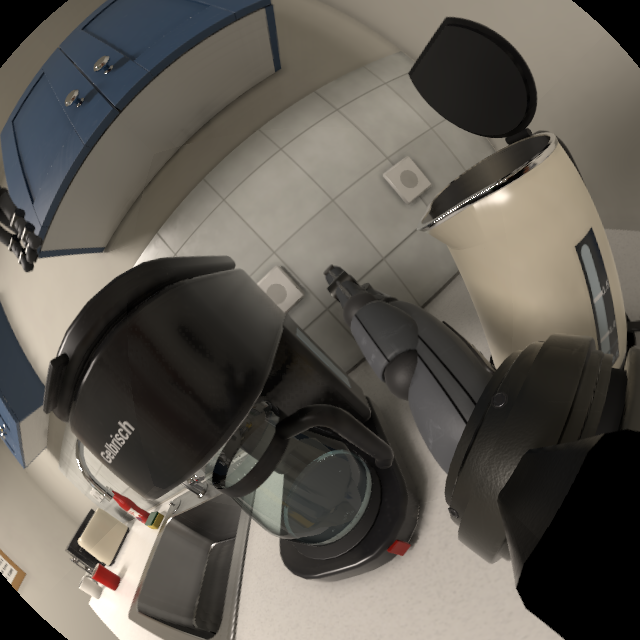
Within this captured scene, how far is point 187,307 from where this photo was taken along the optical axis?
5.25 inches

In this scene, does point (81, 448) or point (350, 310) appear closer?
point (350, 310)

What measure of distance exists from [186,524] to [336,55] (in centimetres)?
136.7

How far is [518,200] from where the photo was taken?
85 mm

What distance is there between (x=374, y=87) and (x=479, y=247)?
525 mm

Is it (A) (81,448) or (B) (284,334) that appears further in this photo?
(A) (81,448)

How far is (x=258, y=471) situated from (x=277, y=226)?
1.318ft

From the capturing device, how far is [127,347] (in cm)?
10.0

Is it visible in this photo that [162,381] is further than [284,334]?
No

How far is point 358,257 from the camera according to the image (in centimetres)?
45.6

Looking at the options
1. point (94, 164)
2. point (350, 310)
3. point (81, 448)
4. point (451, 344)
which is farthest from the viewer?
point (81, 448)

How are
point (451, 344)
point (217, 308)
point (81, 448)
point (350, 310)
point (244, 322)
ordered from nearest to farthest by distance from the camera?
point (451, 344), point (350, 310), point (217, 308), point (244, 322), point (81, 448)

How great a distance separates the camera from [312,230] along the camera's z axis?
0.439 meters

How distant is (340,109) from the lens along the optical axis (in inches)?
14.66

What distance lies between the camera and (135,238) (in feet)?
1.374

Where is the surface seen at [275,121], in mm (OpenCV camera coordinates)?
(-89, -398, 374)

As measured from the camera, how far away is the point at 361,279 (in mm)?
468

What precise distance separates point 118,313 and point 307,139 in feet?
1.508

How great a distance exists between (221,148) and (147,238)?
0.248 metres

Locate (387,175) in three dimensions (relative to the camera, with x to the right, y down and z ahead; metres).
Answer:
(0.131, -0.280, 0.407)

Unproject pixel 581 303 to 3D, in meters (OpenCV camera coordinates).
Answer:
(0.156, -0.010, 0.086)

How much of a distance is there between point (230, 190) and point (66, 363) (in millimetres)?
427

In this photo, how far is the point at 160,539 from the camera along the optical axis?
0.421 m
